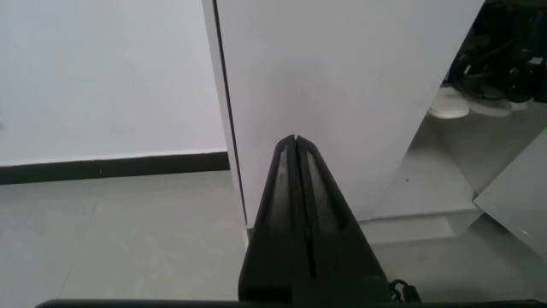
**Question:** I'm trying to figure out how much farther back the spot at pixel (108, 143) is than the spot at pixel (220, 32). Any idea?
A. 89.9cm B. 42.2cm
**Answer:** B. 42.2cm

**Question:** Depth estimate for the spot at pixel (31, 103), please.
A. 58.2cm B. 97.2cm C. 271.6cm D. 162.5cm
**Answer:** A. 58.2cm

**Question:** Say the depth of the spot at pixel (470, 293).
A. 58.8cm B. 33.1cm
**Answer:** A. 58.8cm

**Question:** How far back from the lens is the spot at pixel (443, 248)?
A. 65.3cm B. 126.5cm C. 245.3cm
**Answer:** A. 65.3cm

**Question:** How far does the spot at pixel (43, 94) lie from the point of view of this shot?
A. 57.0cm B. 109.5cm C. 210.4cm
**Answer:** A. 57.0cm

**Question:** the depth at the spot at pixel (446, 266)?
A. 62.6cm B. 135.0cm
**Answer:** A. 62.6cm

